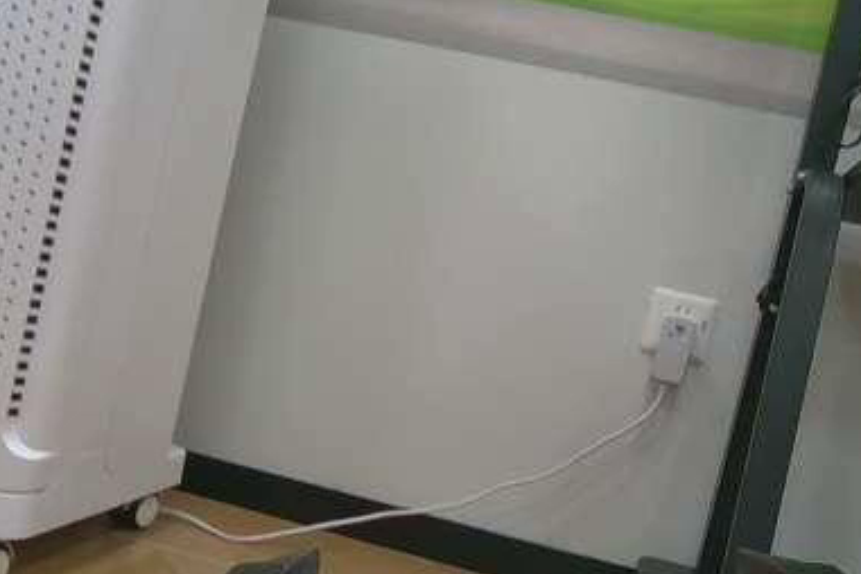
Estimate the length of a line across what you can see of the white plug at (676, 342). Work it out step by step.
Real size ~ 9.1 cm
Edge pixels: (666, 383), (683, 315)
Size in pixels = sqrt((683 - 666)**2 + (383 - 315)**2) = 70 px
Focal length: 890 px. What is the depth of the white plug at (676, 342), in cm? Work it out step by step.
Distance = focal length * real size / size in pixels = 890 * 9.1 / 70 = 115.7 cm
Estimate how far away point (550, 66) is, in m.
1.187
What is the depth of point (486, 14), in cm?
119.5
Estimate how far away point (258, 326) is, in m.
1.251
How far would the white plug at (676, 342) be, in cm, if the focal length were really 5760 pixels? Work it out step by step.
Distance = focal length * real size / size in pixels = 5760 * 9.1 / 70 = 748.8 cm
